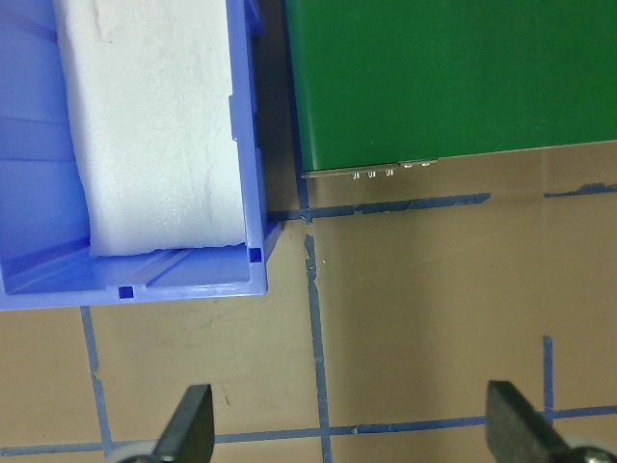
[request] Suppose you drive the end effector forward by 4in. Would you still come up short of the foam @ (147, 67)? (Y/N)
[reply] Y.
[request] For a straight-on approach to the foam @ (147, 67), what lateral and vertical repositioning does the gripper need first in inches?
[reply] 6.3in to the left, 7.0in up.
